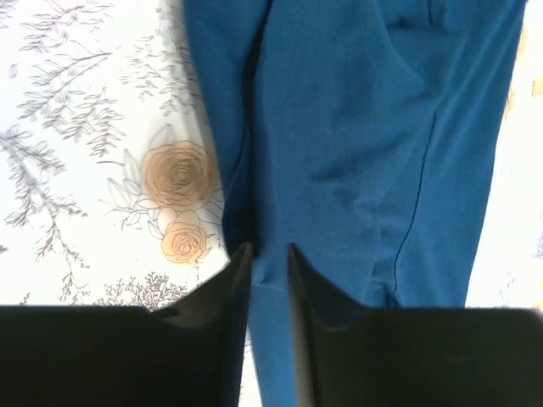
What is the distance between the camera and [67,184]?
0.529 ft

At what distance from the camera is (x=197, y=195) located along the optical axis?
0.188 metres

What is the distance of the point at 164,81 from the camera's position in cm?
16.0

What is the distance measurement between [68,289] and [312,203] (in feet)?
0.477

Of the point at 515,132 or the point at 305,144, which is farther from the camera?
the point at 515,132

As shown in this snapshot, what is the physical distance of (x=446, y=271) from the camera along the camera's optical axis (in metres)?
0.285

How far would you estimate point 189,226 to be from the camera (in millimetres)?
193

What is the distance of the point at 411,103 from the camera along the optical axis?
18.5cm

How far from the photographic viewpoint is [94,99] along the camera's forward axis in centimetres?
15.2

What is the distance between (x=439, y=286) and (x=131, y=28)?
0.957 ft

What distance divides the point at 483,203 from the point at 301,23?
205mm

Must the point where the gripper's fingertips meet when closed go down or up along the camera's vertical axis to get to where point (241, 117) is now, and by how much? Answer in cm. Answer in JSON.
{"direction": "up", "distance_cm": 6.3}

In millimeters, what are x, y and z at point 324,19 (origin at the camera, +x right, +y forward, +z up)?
(26, 161, 91)

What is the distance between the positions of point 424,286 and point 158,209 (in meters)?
0.225

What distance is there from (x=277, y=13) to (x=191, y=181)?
0.093 m

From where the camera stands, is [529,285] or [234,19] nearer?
[234,19]

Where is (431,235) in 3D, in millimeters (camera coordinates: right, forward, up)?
(125, 260, -22)

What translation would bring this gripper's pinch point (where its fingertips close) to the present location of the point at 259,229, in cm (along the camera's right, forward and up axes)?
(-0.6, 4.4, 0.6)

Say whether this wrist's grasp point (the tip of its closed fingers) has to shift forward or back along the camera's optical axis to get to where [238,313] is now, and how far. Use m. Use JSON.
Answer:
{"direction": "back", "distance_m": 0.037}

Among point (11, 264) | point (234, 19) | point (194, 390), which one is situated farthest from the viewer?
point (11, 264)

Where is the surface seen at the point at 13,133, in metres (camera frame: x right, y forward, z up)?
(-0.114, 0.146, 0.033)

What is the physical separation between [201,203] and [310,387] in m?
0.130

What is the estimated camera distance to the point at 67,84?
146 millimetres

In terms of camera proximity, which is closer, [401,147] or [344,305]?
[344,305]

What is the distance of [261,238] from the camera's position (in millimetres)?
194

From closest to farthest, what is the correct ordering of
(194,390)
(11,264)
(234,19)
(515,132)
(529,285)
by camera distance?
1. (194,390)
2. (234,19)
3. (11,264)
4. (515,132)
5. (529,285)

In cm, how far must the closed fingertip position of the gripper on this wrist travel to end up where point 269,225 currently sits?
4.1
